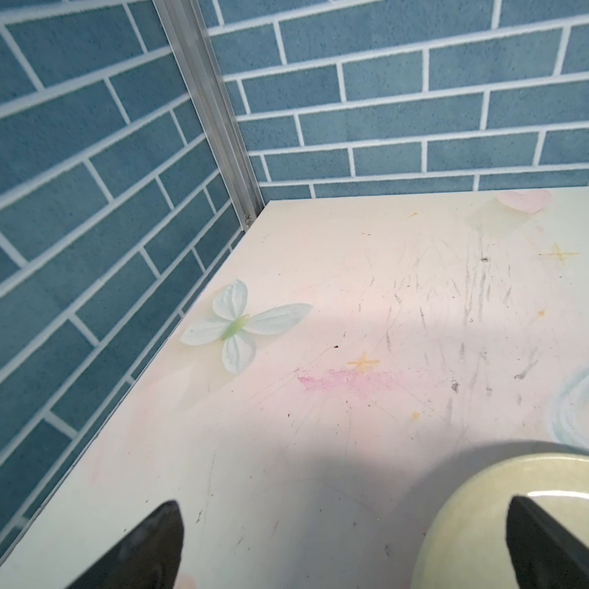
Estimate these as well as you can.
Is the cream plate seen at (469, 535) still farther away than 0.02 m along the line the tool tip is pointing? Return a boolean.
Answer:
True
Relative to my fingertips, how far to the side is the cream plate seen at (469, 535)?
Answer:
About 64 mm right, I think.
